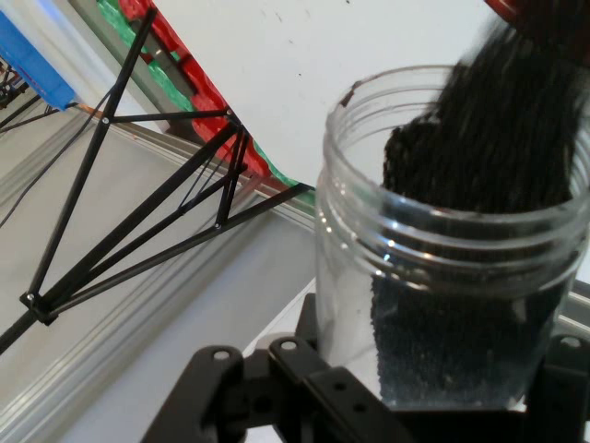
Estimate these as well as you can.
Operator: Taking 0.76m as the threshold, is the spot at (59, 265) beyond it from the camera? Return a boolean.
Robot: true
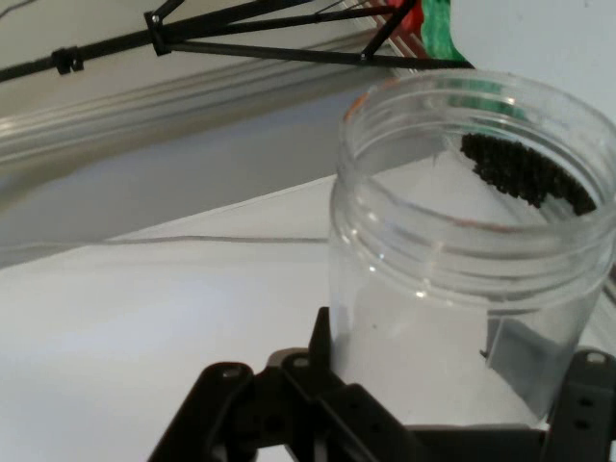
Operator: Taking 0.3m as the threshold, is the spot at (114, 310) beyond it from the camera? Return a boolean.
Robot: true
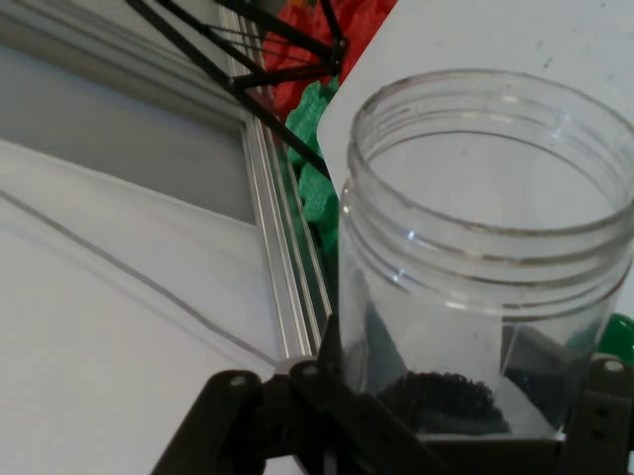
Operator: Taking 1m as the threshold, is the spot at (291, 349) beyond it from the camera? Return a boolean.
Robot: false
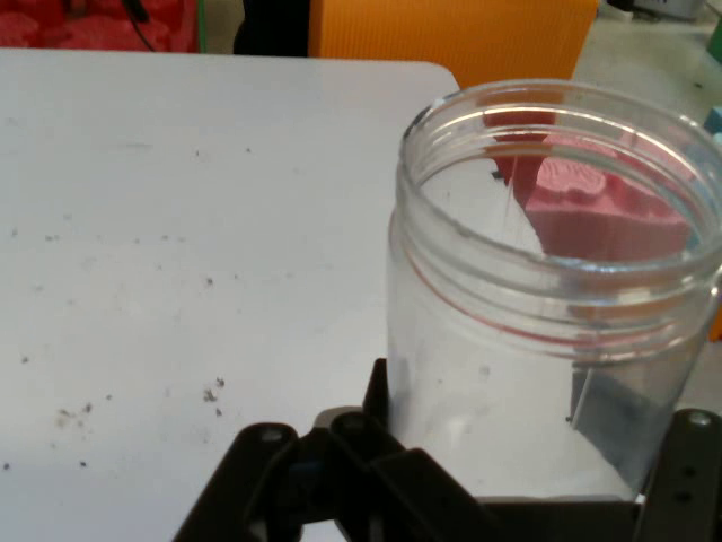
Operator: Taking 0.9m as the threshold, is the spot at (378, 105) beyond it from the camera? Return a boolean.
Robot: false
